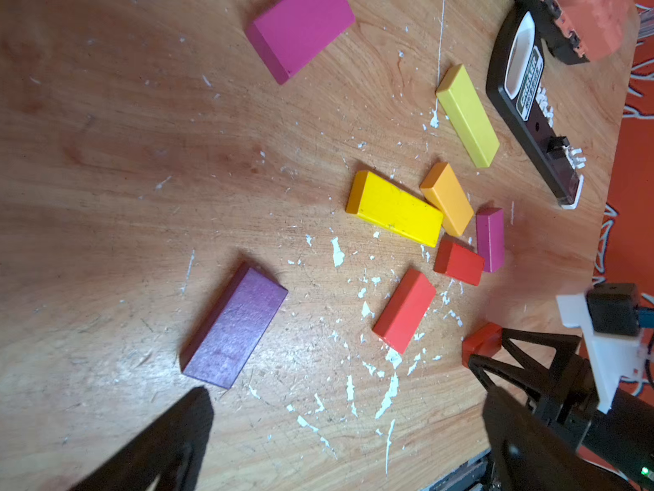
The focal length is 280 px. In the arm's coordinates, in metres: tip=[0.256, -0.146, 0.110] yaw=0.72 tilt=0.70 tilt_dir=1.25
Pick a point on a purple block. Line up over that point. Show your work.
Purple block: pixel (235, 324)
Where the gripper would land: (263, 321)
Error right in the image ~ -0.015 m
Error up in the image ~ 0.003 m
Image right, in the arm's axes = (cos(yaw), sin(yaw)) = (cos(0.72), sin(0.72)) = (0.752, 0.659)
Image up, in the arm's axes = (-sin(yaw), cos(yaw)) = (-0.659, 0.752)
Move = error right * image right + error up * image up = -0.015 * (0.752, 0.659) + 0.003 * (-0.659, 0.752) = (-0.013, -0.008) m
Target = tip + move = (0.256, -0.146) + (-0.013, -0.008) = (0.243, -0.154) m
Distance to move = sqrt((-0.013)**2 + (-0.008)**2) = 0.015 m
Lined up before moving (within 0.02 m)? 0.015 < 0.02, so yes
